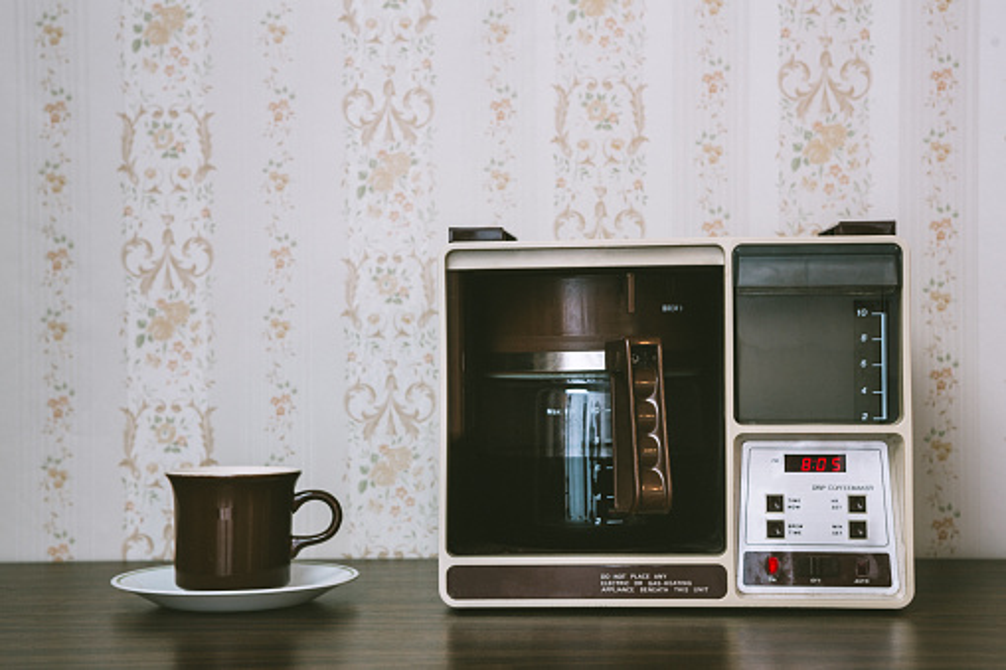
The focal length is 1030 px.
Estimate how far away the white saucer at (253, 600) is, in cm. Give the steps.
Opposite edges: (110, 583), (356, 578)
Real span: about 24.3 cm
Span in the image = sqrt((356 - 110)^2 + (583 - 578)^2) = 246 px
Distance from the camera = focal length * real span / span in the image = 1030 * 24.3 / 246 = 101.7 cm
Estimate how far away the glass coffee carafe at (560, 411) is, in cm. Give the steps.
Opposite edges: (586, 268), (586, 553)
Real span: about 29.1 cm
Span in the image = 553 - 268 = 285 px
Distance from the camera = focal length * real span / span in the image = 1030 * 29.1 / 285 = 105.2 cm
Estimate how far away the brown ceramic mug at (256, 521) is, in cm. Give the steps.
Opposite edges: (174, 527), (340, 527)
Real span: about 16.6 cm
Span in the image = 340 - 174 = 166 px
Distance from the camera = focal length * real span / span in the image = 1030 * 16.6 / 166 = 103.0 cm
